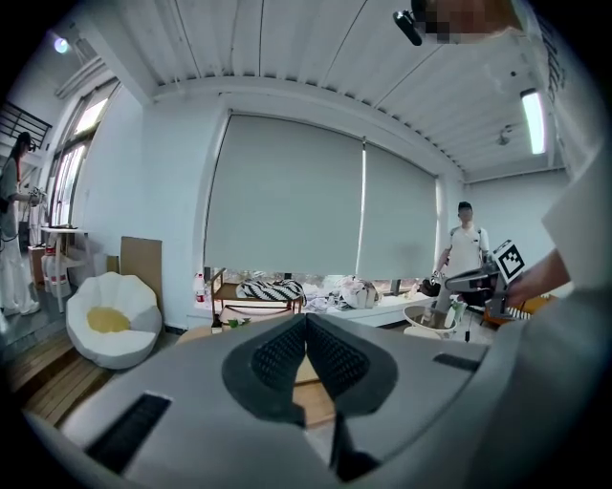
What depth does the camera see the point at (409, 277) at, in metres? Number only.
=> 1.948
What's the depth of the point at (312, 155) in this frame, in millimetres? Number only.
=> 1486
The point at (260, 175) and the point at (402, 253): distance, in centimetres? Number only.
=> 210.7
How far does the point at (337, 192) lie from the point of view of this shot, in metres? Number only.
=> 1.581
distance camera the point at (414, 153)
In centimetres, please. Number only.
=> 168.9
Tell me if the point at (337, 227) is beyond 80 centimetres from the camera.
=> yes
